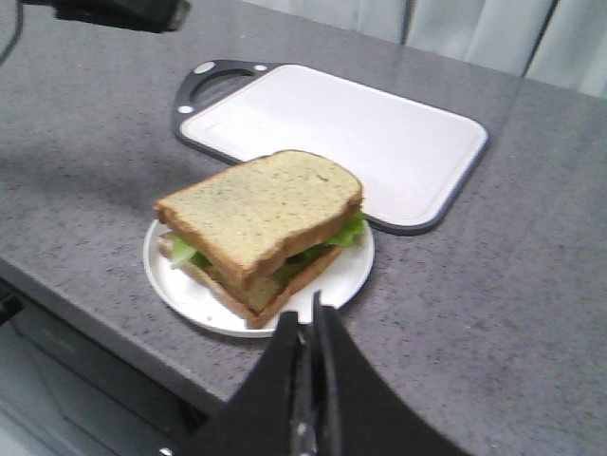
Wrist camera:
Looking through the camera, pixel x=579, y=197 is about 48 cm away.
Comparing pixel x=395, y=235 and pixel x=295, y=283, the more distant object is pixel x=395, y=235.
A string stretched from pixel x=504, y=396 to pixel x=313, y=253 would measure 16 cm.
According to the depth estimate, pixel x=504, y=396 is 31 cm from the camera.
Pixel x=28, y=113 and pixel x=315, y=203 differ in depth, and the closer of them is pixel x=315, y=203.
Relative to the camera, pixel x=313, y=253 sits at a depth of 37 cm.
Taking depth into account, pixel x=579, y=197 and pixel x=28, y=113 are 61 cm apart.
